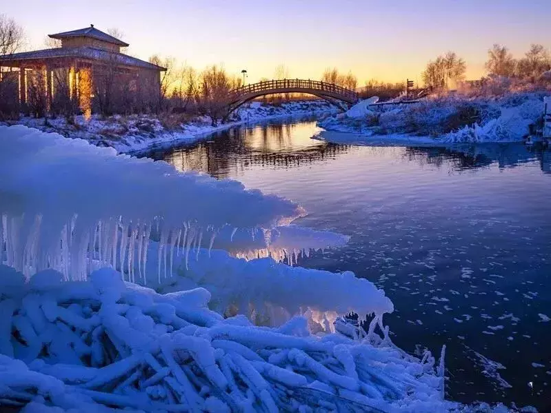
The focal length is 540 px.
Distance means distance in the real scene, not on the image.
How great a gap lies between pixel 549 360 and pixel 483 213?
663 centimetres

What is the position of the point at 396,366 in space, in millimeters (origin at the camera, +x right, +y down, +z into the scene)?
(714, 947, 3174)

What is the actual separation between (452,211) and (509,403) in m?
7.64

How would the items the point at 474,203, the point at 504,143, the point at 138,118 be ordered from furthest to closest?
the point at 138,118, the point at 504,143, the point at 474,203

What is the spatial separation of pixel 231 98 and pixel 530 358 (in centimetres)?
6144

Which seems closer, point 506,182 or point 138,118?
point 506,182

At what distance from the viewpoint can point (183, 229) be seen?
379cm

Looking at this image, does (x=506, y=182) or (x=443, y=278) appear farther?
(x=506, y=182)

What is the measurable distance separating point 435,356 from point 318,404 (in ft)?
10.0

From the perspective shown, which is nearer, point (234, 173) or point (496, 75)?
point (234, 173)

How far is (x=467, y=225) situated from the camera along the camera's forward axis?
1045cm

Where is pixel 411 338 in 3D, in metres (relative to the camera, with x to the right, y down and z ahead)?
(1.48, 1.44, 5.83)

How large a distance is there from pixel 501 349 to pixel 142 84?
4685 cm

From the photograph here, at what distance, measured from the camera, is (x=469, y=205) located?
12339 millimetres

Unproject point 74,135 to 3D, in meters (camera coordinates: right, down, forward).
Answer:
(-10.72, -3.78, 28.54)

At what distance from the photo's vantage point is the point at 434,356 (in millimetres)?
5431

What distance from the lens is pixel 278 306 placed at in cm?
463

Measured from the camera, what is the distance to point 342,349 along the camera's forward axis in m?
2.94

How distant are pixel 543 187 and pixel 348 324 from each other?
10755mm

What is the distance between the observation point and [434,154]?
24.6 metres

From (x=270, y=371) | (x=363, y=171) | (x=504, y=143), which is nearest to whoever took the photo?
(x=270, y=371)

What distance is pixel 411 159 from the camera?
2241 cm

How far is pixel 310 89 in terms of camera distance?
69565mm
